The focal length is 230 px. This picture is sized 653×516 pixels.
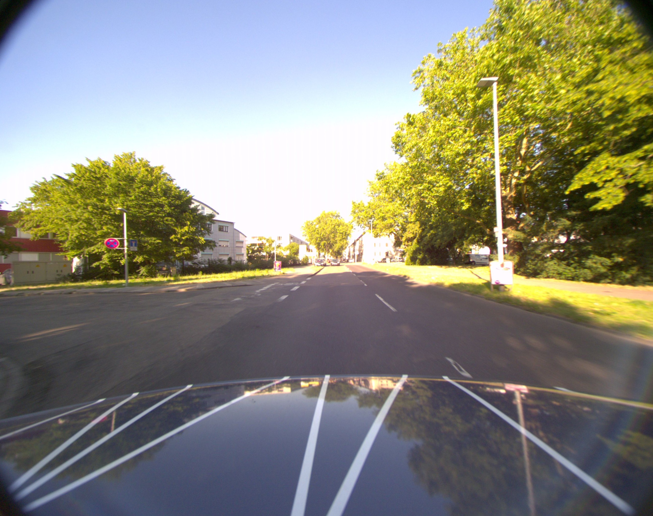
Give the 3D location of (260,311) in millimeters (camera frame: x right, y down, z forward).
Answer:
(-2250, 1687, 7629)

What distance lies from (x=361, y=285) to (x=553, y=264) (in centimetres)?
1056

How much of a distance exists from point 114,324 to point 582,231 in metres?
19.7

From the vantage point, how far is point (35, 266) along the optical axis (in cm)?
1790

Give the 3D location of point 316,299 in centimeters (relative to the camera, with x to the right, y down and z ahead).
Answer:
(-46, 156, 907)

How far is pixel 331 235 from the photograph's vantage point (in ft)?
233

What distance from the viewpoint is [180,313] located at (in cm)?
763

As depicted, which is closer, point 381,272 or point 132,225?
point 132,225

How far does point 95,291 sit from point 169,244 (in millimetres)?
7945

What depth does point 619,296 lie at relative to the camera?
7.99 meters

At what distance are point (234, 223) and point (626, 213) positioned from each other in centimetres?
5672

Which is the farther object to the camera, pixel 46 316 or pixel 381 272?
pixel 381 272

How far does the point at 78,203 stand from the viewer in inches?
600

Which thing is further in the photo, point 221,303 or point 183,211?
point 183,211

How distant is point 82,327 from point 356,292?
9.27 meters

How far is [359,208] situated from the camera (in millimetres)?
46672

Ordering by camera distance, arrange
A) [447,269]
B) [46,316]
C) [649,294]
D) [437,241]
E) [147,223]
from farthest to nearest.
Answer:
[437,241]
[447,269]
[147,223]
[649,294]
[46,316]

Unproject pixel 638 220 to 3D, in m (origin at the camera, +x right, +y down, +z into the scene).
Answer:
(14.63, -1.90, 10.79)

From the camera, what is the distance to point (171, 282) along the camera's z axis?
15903mm

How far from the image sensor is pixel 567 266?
41.4 ft

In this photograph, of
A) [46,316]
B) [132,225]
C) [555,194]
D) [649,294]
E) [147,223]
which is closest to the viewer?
[46,316]

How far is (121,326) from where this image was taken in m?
6.27

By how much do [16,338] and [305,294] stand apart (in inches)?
325
